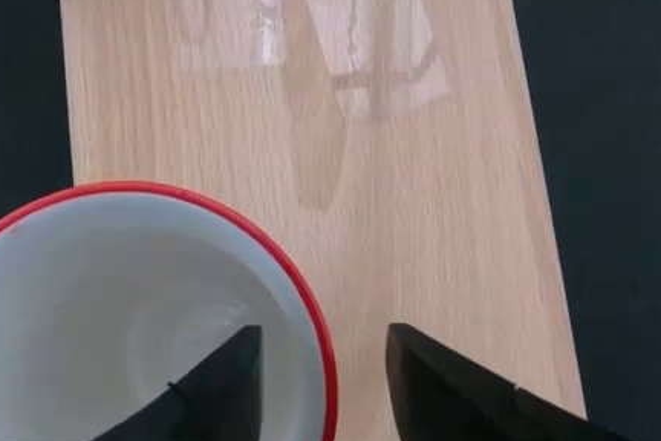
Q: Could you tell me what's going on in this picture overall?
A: The camera looks down at a light wood-grain surface with dark areas on both sides and shiny reflections near the top. A round white container with a red rim sits at the lower left, partly cut off by the frame. Two black gripper fingers reach in from the bottom, one of them overlapping the view of the container.
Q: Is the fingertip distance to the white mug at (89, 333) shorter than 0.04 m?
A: No.
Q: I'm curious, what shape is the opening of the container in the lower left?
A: Round, like a circle
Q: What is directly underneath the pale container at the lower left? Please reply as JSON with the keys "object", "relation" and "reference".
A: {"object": "pale container", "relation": "on", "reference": "light wood-grain surface"}
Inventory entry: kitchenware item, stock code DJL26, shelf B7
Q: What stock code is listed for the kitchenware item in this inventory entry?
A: The stock code listed is DJL26.
